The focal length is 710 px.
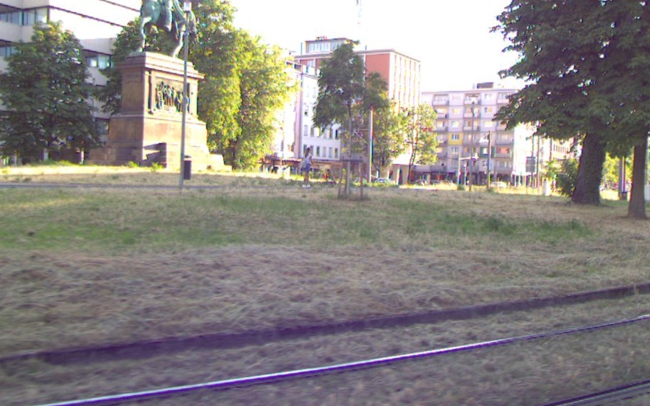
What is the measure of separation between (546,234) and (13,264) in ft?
31.3

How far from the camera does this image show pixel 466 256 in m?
9.94

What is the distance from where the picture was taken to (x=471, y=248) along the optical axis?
34.1 feet

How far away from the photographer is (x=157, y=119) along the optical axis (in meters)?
37.4

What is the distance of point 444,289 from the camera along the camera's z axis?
311 inches

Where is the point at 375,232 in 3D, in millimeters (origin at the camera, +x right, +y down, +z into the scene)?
(828, 483, 11922)

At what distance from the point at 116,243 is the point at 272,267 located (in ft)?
7.18

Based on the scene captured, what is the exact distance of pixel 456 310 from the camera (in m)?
7.53

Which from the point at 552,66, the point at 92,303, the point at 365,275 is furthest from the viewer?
the point at 552,66

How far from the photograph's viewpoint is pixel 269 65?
68.3 metres

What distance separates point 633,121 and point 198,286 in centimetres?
1421

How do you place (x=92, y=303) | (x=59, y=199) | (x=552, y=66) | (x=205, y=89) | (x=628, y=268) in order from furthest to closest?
1. (x=205, y=89)
2. (x=552, y=66)
3. (x=59, y=199)
4. (x=628, y=268)
5. (x=92, y=303)

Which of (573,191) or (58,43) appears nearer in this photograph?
(573,191)

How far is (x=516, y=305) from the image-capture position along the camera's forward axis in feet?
26.5

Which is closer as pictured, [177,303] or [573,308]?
[177,303]

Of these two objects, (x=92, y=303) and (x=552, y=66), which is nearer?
(x=92, y=303)

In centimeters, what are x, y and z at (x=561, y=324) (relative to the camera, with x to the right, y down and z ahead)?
(233, 115, 712)

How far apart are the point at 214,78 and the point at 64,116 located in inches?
524

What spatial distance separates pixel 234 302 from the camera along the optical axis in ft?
21.7

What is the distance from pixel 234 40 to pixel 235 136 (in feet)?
40.7

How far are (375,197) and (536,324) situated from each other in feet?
43.3

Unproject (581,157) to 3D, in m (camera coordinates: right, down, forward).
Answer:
(10.35, -1.78, 29.01)

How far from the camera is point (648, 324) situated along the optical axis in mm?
7377
